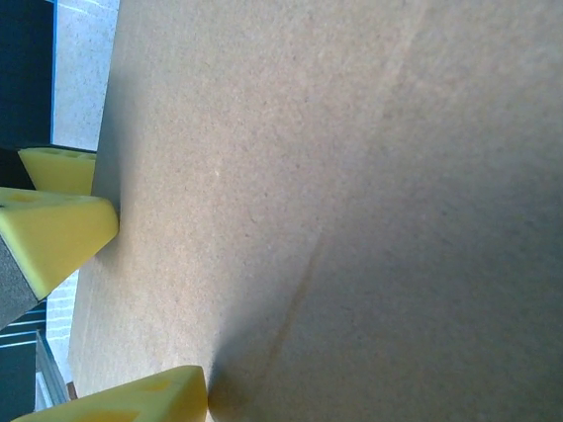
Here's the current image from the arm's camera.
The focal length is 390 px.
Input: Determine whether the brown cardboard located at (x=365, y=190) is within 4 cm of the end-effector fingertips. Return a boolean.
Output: false
